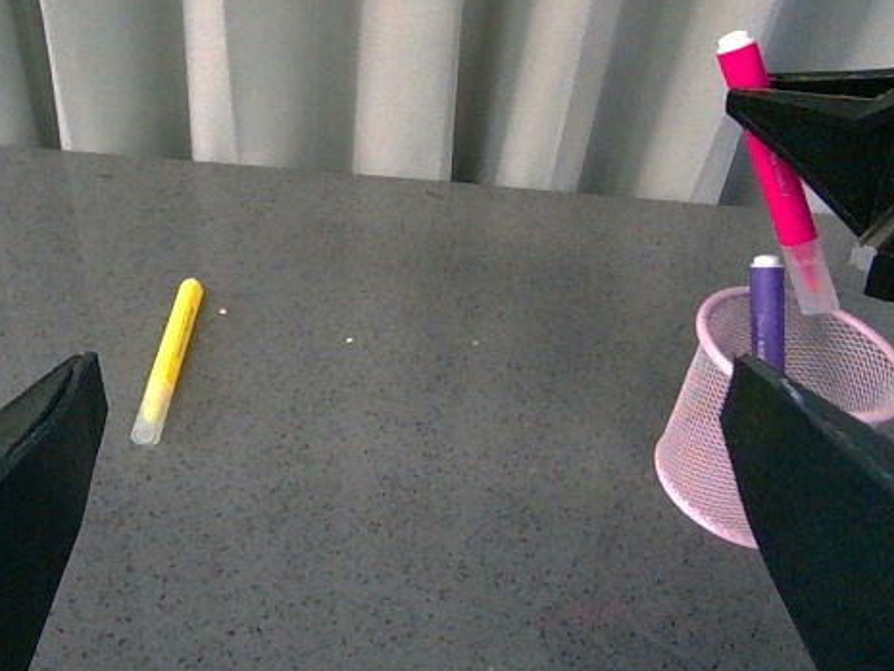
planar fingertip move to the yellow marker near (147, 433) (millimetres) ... left 109, down 231
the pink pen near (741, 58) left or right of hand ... right
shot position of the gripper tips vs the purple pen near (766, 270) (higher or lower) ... lower
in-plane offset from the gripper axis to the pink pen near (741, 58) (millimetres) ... right 155, down 26
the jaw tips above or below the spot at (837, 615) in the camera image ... above
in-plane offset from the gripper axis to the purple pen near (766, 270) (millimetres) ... right 195, down 129
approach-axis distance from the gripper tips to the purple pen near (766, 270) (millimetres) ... 224
